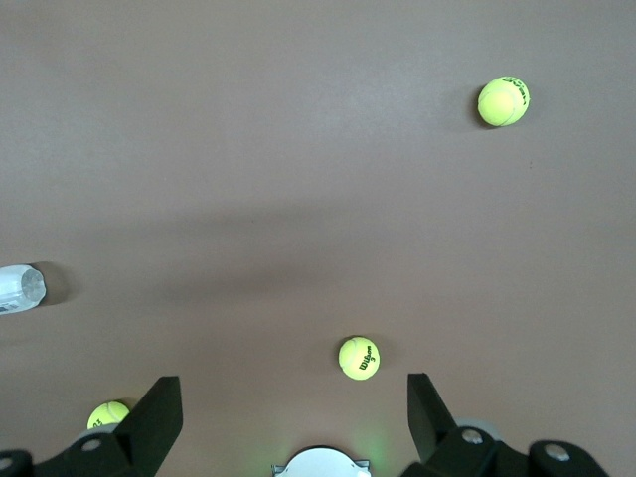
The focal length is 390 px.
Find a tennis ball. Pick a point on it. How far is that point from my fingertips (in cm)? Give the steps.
Where the fingertips would meet: pixel (294, 380), depth ≈ 16.4 cm
Tennis ball: pixel (504, 98), depth ≈ 52.2 cm
Ahead = object depth - fingertip depth = 52.2 - 16.4 = 35.8 cm
Right of the fingertips ≈ 26.2 cm
Down from the fingertips ≈ -25.3 cm
Straight-line distance = sqrt(ahead^2 + right^2 + down^2) = sqrt(35.8^2 + 26.2^2 + (-25.3)^2) = 51.1 cm
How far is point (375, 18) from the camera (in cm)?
55.5
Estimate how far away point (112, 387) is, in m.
0.71
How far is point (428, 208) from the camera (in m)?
0.62
